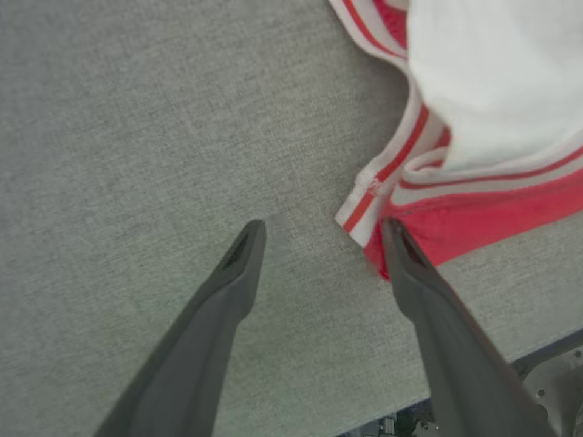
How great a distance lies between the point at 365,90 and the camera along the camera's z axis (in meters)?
0.115

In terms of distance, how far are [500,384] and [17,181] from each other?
0.172 m

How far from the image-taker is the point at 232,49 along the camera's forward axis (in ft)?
0.378

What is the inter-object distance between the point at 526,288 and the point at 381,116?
10.4 cm

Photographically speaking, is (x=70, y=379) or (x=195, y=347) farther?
(x=70, y=379)

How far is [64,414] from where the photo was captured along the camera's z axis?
0.133m

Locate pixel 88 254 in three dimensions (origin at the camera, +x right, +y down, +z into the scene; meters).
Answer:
(-0.082, 0.014, 0.124)

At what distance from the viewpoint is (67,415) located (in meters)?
0.133

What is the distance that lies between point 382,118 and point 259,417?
14.2 cm

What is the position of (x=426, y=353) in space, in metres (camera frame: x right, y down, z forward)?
(0.032, 0.032, 0.068)

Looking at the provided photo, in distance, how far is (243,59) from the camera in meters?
0.115

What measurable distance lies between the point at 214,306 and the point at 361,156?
8.0 cm

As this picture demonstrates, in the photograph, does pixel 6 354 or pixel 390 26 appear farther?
pixel 6 354

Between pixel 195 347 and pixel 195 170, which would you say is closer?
pixel 195 347

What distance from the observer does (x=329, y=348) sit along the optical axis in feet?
0.427

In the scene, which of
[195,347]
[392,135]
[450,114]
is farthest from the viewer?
[392,135]

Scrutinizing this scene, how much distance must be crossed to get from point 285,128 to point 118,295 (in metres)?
0.097

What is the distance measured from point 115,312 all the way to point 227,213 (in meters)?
0.062

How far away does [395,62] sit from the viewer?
0.109 meters

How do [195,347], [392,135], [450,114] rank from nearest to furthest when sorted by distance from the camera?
[195,347] < [450,114] < [392,135]

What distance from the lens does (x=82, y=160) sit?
0.397ft

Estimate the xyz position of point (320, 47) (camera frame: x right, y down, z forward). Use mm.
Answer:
(12, -68, 114)

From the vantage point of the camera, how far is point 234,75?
0.116 meters
